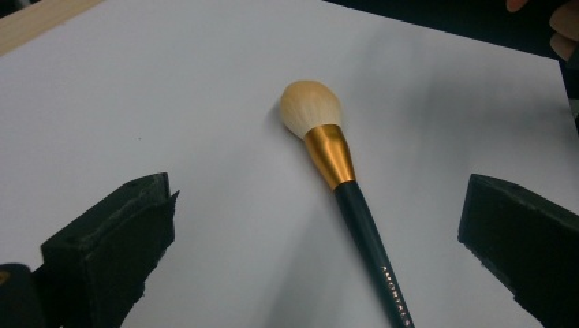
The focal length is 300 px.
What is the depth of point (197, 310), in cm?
15.1
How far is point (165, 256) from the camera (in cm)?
16.6
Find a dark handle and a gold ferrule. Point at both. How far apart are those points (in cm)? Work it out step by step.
Dark handle: pixel (354, 208), depth ≈ 17.8 cm
Gold ferrule: pixel (327, 145), depth ≈ 19.9 cm
Difference across the image ≈ 4.1 cm
Depth difference = 19.9 - 17.8 = 2.1 cm
Distance = √(difference across the image² + depth difference²) = √(4.1² + 2.1²) = 4.6 cm
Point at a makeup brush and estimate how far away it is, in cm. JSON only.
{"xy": [310, 105], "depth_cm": 20.8}
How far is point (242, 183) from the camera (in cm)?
20.1
